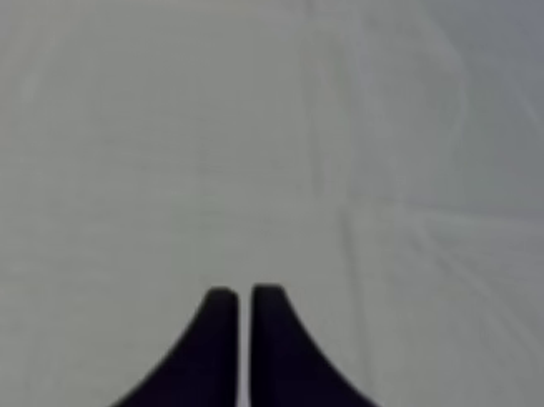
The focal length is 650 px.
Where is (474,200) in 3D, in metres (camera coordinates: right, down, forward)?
(0.126, -0.002, 0.388)

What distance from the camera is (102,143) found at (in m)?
0.355

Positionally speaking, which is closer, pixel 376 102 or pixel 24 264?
pixel 24 264

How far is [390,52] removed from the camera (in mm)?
471

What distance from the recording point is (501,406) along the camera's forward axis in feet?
0.971

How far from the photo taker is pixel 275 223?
1.127 feet

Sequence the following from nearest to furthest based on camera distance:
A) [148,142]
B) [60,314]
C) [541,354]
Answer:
[60,314] < [541,354] < [148,142]

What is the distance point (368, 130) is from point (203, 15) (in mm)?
149

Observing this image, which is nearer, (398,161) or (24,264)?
(24,264)

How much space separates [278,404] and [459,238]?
30.7 cm

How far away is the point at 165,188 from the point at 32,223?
0.074 m

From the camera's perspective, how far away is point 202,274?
313 mm

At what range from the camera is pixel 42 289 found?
0.943ft

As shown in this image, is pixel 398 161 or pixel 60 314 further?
pixel 398 161

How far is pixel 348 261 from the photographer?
337 mm

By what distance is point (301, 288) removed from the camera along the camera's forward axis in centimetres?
32.2

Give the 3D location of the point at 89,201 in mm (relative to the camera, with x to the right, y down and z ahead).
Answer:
(-95, -1, 327)

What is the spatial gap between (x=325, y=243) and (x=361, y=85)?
143 mm

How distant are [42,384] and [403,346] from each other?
0.561 feet

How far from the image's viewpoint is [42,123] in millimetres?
356

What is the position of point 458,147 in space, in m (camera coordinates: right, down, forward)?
(0.124, -0.037, 0.418)

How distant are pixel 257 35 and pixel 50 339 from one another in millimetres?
268

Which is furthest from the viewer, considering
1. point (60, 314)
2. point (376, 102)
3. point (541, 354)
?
point (376, 102)
